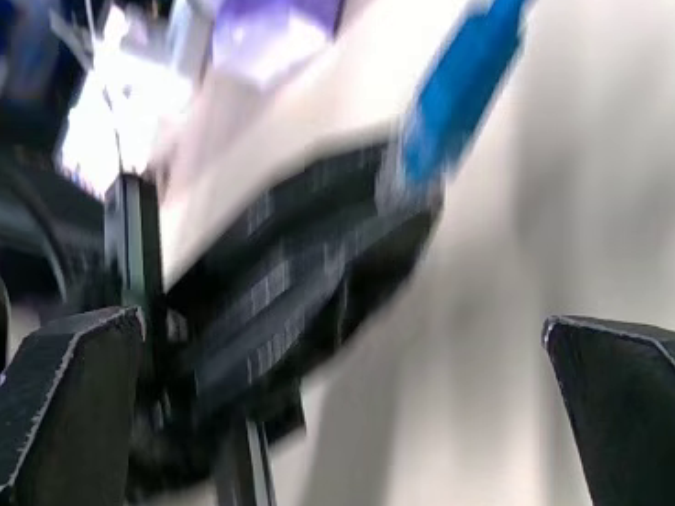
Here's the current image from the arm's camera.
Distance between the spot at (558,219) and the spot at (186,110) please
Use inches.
~18.3 in
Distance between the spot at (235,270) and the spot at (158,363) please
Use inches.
~1.0 in
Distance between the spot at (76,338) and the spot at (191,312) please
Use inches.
~3.5 in
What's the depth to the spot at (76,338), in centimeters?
~7.6 cm
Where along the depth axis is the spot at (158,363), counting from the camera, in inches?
~6.0 in
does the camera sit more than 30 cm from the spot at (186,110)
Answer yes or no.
Yes
